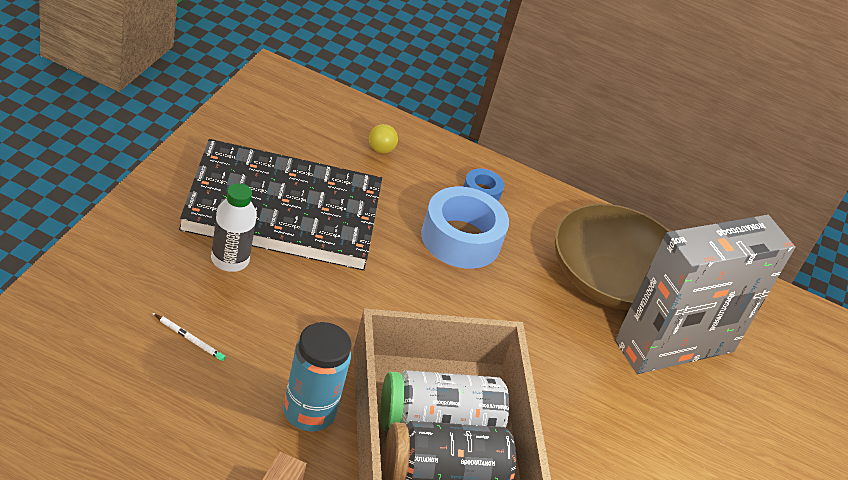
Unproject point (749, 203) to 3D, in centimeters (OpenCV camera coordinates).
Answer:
(70.9, -8.0, 265.8)

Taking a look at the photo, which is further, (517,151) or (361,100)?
(517,151)

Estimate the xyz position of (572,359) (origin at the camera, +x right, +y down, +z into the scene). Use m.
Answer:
(0.193, 0.155, 1.587)

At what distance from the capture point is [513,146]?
2.824m

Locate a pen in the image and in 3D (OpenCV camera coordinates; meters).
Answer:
[190, 337], at (-0.282, 0.118, 1.471)

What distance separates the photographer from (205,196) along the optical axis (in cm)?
162.9

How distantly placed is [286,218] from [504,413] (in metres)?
0.422

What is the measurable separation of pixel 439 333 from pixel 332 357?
0.206 metres

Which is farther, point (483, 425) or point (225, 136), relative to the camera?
point (225, 136)

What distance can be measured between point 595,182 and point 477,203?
113.1 cm

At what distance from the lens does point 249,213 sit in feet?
4.988

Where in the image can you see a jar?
(317,376)

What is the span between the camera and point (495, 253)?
1677mm

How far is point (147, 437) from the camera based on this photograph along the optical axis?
1.365 metres

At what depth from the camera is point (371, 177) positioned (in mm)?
1728

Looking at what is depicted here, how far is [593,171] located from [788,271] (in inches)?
19.15

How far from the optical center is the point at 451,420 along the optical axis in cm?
140.0

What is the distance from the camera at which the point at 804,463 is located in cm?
154.2
